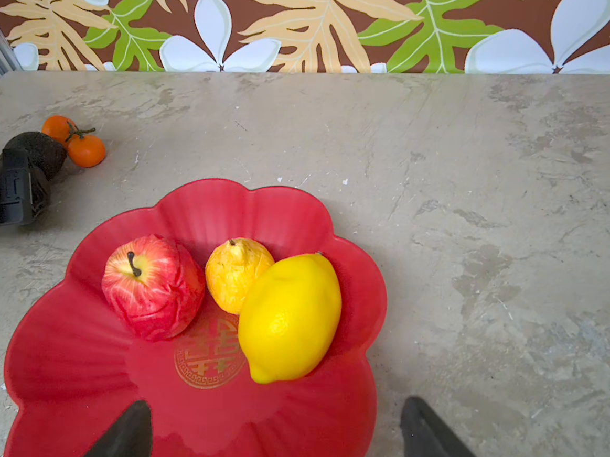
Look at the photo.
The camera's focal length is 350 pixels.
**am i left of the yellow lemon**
Yes.

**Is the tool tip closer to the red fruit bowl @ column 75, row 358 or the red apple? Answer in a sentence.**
Between the red fruit bowl and the red apple, the end effector is closest to the red apple.

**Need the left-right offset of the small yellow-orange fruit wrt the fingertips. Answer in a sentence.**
In the left-right direction, the small yellow-orange fruit is displaced from the claw by 25 millimetres left.

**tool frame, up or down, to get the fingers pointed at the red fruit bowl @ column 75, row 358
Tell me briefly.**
It's down.

